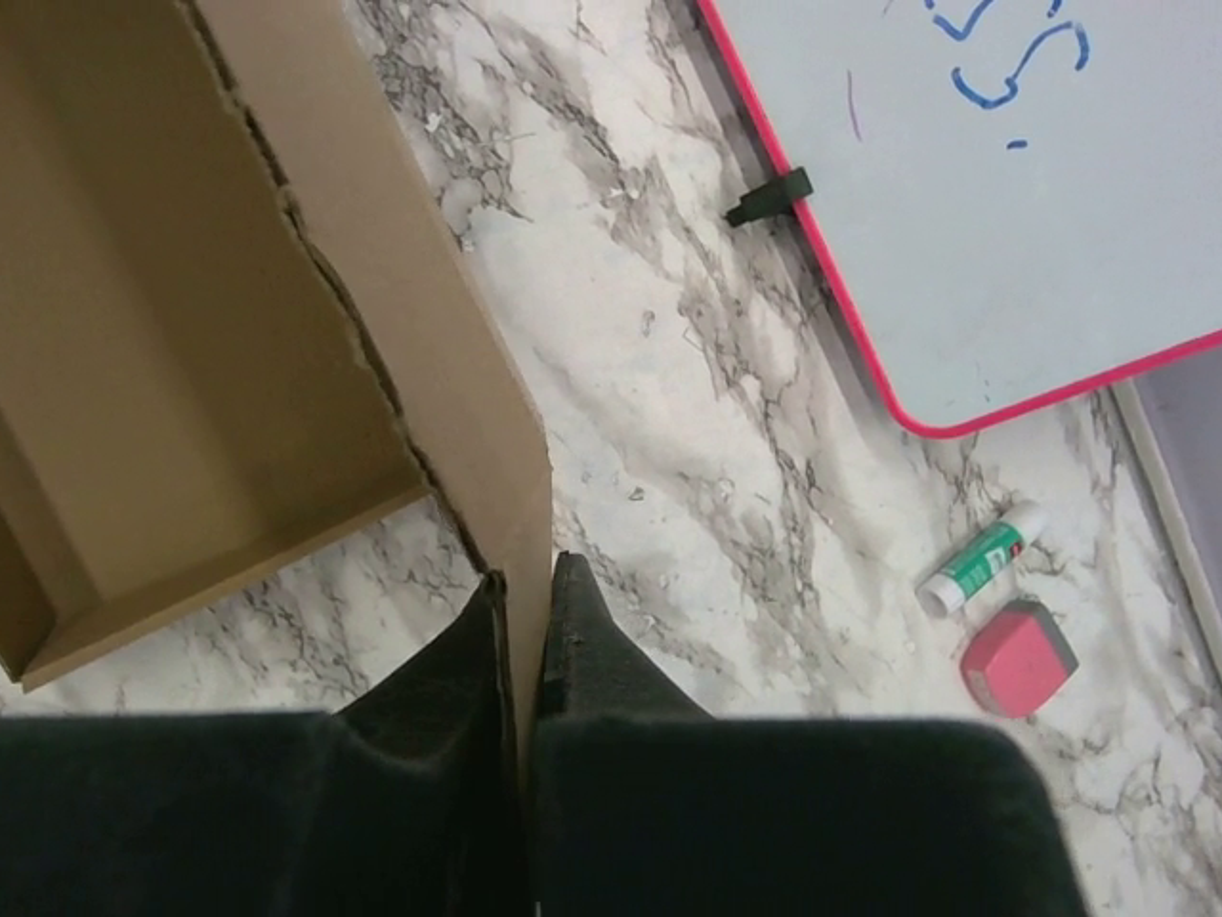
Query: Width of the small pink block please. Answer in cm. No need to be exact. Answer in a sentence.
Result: The span of the small pink block from edge to edge is 6 centimetres.
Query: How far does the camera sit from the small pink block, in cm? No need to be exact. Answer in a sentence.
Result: The small pink block appears at a camera distance of 42 centimetres.
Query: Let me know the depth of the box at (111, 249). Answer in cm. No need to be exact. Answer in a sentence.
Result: From where the picture was taken, the box at (111, 249) is about 31 centimetres away.
